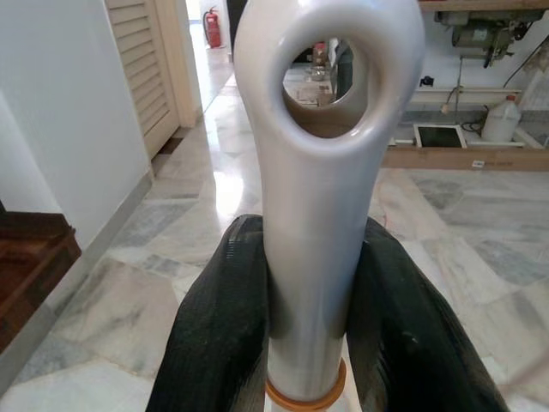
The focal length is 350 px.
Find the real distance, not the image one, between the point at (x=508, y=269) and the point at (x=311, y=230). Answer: Best guess: 128.8 cm.
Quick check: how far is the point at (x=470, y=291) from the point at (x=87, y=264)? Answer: Just about 119.9 cm.
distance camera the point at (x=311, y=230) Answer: Roughly 6.4 cm.
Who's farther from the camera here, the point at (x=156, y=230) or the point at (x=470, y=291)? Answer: Looks like the point at (x=156, y=230).
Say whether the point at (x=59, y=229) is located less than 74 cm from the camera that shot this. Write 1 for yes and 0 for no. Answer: 0
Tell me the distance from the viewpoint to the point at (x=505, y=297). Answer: I'd estimate 101.5 cm.
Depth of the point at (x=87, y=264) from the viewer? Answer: 112.2 cm from the camera.
